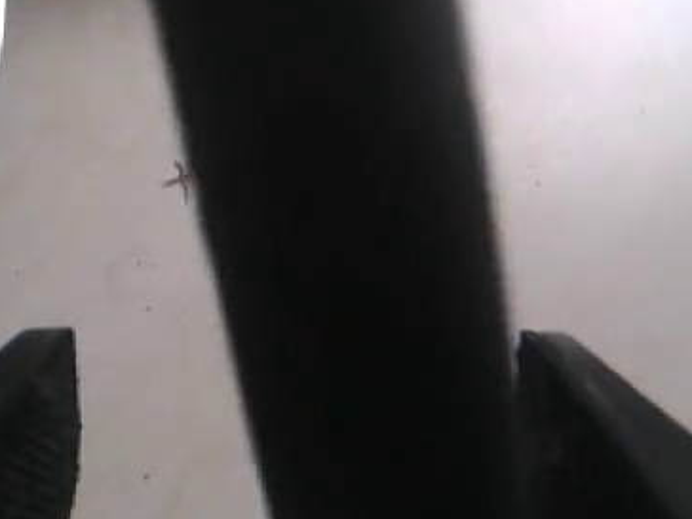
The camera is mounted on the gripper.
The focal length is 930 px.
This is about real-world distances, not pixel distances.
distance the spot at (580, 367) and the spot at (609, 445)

0.017 m

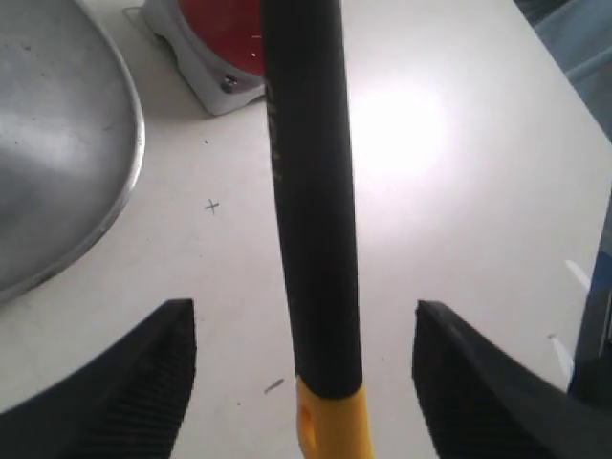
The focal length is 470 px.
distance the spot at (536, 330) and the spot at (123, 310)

0.369 m

